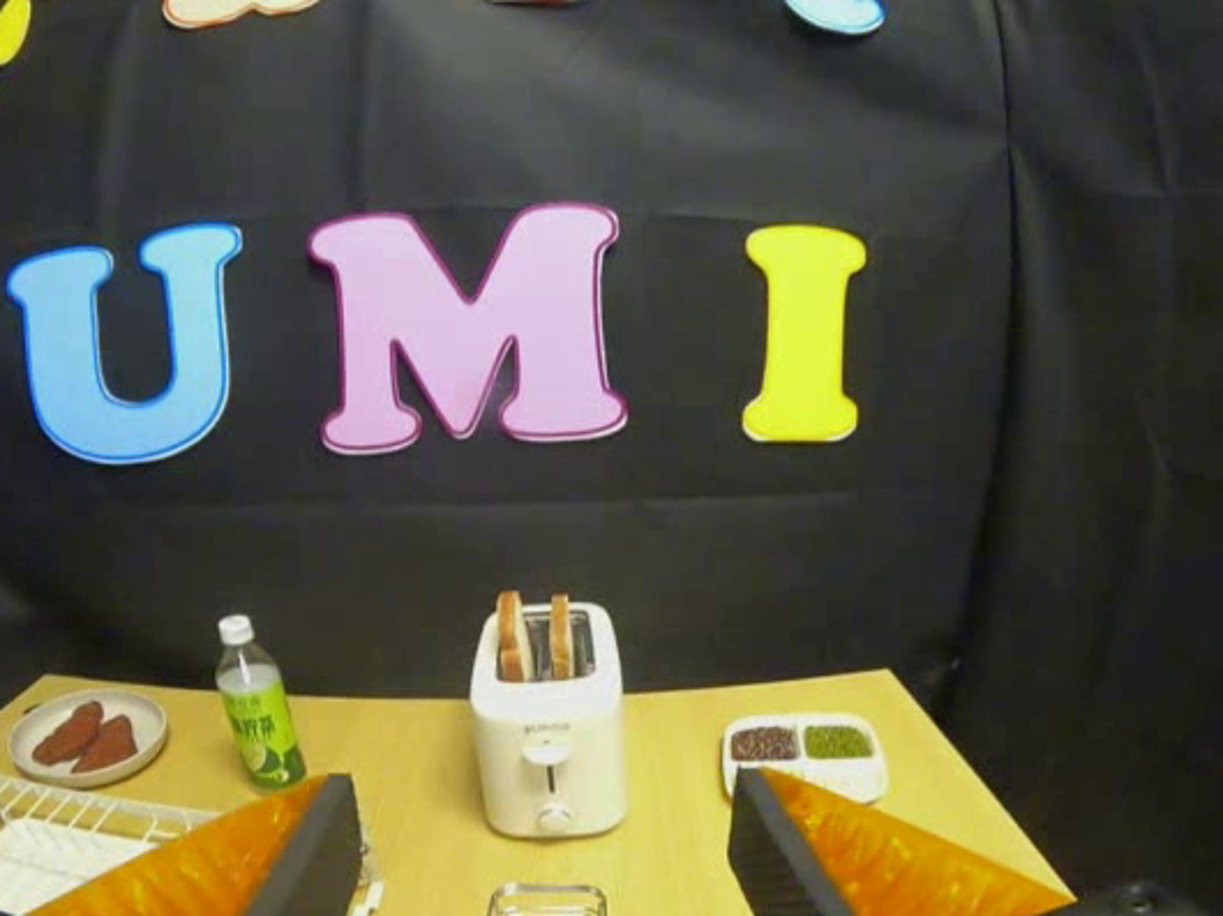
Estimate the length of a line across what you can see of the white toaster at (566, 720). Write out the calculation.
True span ≈ 11.5 cm
Endpoints: (475, 724), (622, 718)
Span in the image = √((622 − 475)² + (724 − 718)²) = 147 px
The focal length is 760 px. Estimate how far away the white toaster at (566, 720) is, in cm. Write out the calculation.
Depth = focal length × true span ÷ span in the image = 760 × 11.5 ÷ 147 = 59.5 cm
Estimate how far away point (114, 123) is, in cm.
71.8
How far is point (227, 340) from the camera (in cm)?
80.4
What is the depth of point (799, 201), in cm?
83.3
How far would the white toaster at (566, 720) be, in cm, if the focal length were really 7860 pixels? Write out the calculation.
Depth = focal length × true span ÷ span in the image = 7860 × 11.5 ÷ 147 = 614.9 cm
